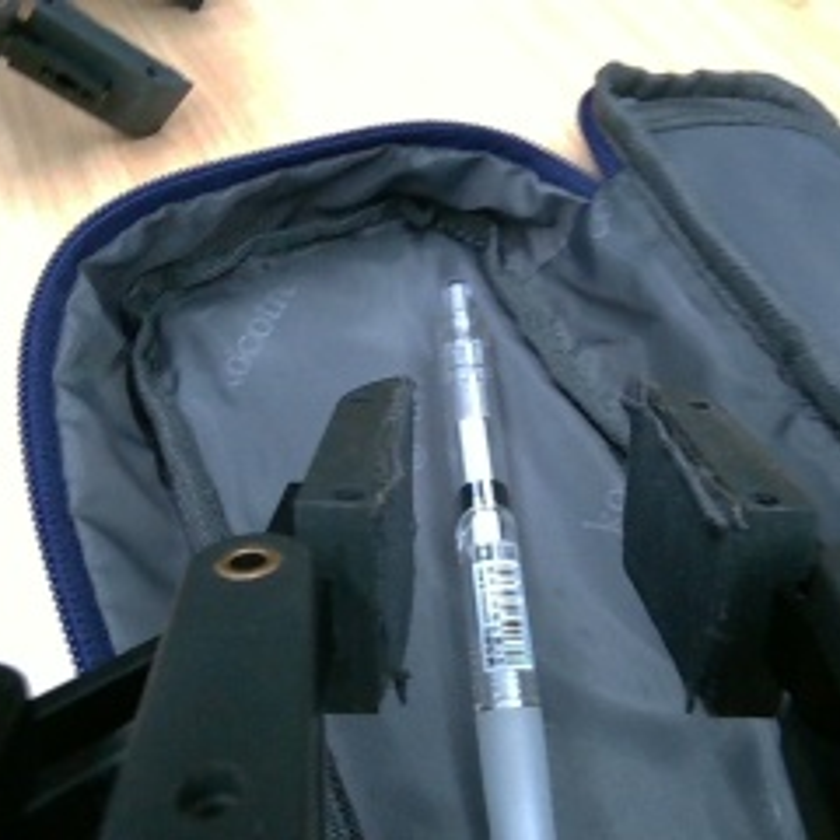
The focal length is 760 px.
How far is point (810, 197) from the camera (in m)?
0.19
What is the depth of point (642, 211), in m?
0.17
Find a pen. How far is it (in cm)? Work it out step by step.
Location: (505, 684)
Edge pixels: (458, 565), (521, 558)
Span in pixels = √((521 − 458)² + (565 − 558)²) = 63 px
Physical span ≈ 1.2 cm
Distance from the camera = focal length × physical span ÷ span in pixels = 760 × 1.2 ÷ 63 = 14.5 cm
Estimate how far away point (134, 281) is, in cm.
16.6
